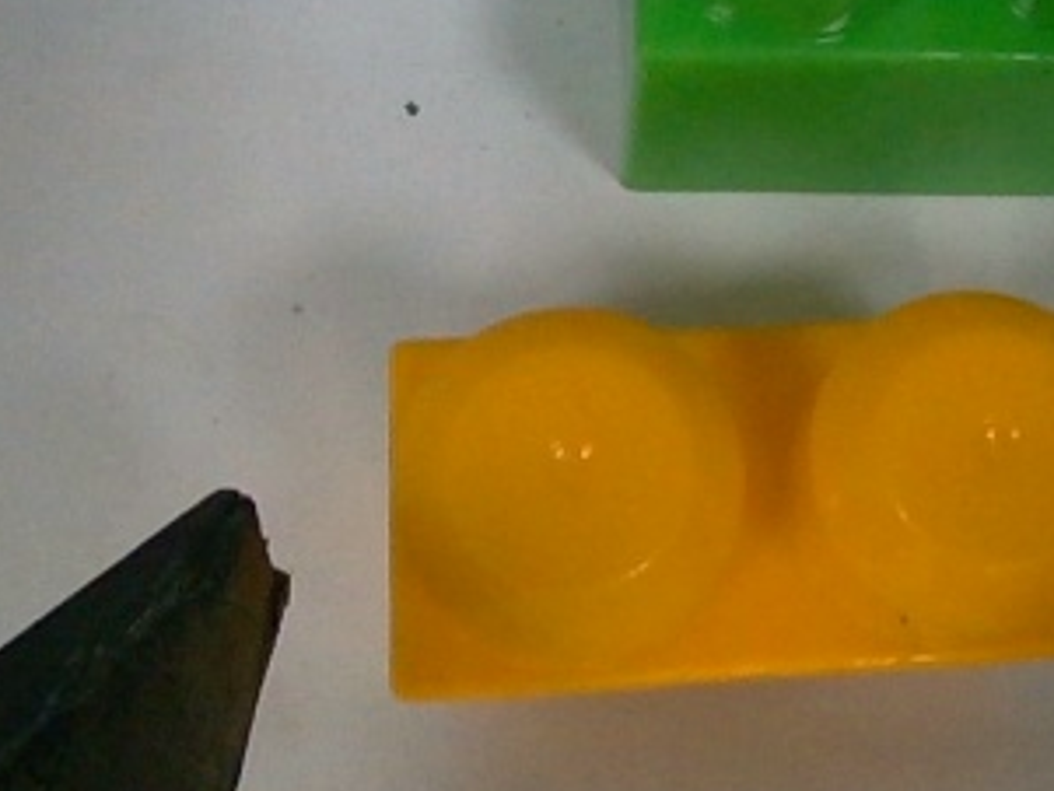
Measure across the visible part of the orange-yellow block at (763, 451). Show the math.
Physical size ≈ 2.9 cm
Endpoints: (759, 330), (772, 673)
Apparent size = √((772 - 759)² + (673 - 330)²) = 343 px
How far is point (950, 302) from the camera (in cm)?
10.8
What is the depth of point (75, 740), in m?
0.074
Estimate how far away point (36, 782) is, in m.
0.071
